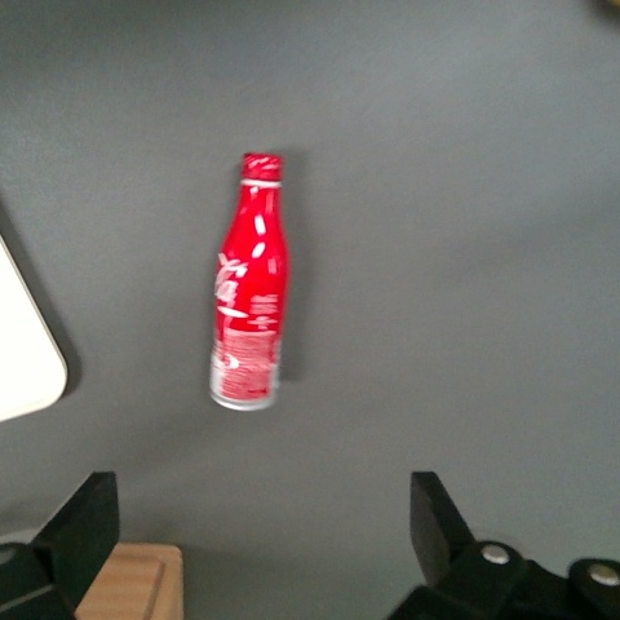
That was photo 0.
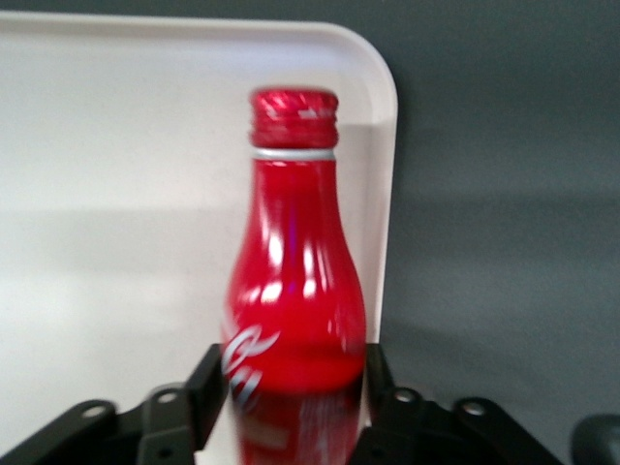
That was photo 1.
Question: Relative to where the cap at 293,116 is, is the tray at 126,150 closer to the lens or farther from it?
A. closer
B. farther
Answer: B

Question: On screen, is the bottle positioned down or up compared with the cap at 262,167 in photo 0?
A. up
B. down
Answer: B

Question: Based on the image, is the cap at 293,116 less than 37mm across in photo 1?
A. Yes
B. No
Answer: A

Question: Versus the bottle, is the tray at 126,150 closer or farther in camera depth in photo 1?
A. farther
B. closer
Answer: A

